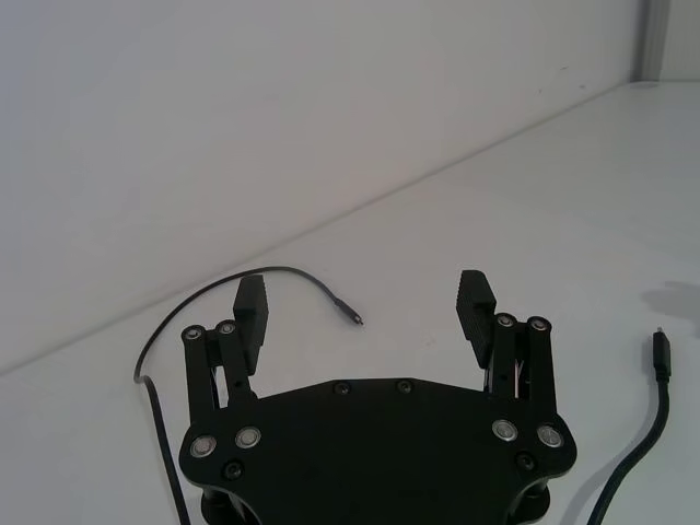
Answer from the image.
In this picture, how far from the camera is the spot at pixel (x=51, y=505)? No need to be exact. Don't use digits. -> thirty-two centimetres
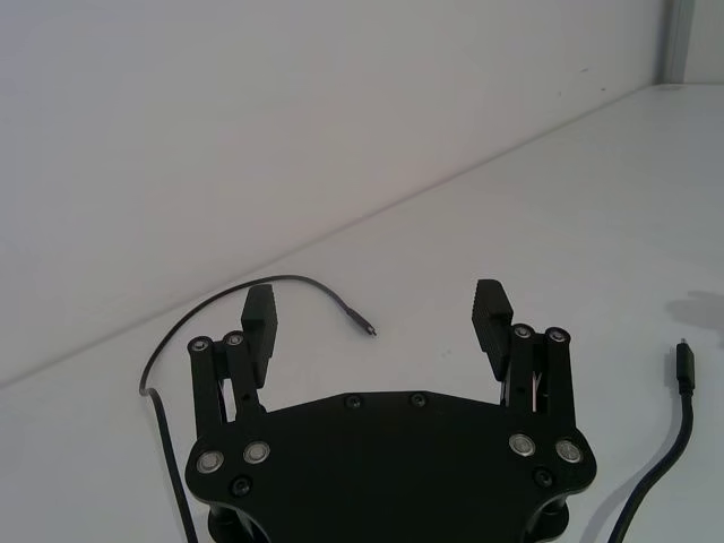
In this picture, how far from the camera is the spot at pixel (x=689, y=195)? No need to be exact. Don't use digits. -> forty-six centimetres
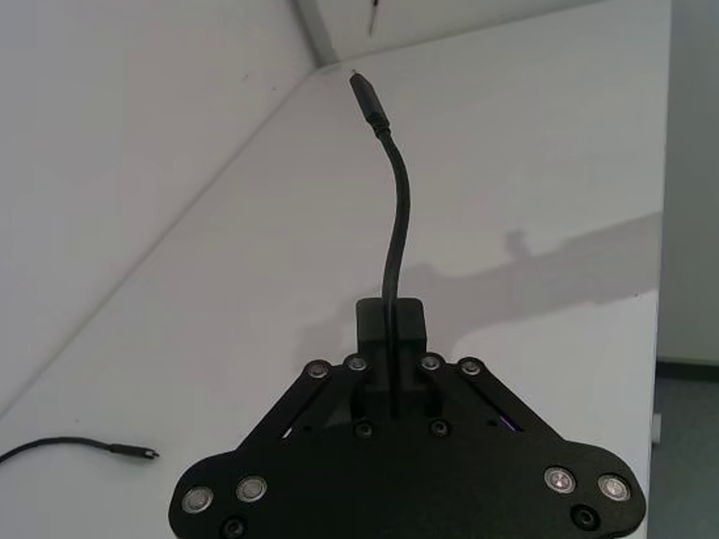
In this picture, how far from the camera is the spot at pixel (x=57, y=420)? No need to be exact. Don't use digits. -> forty-four centimetres
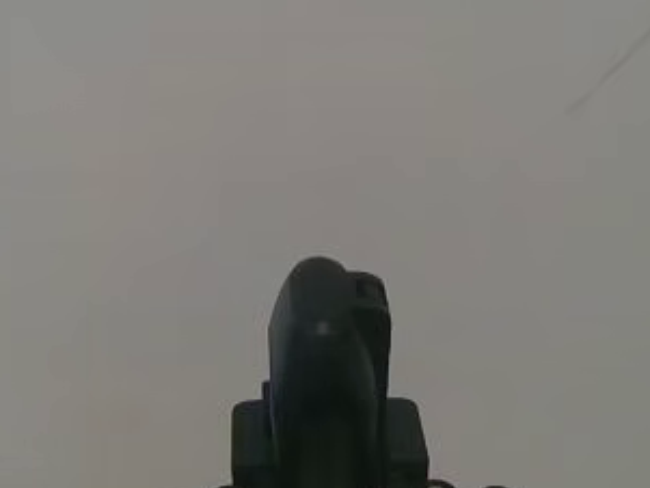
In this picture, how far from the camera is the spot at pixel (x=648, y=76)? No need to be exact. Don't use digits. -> fifty-one centimetres
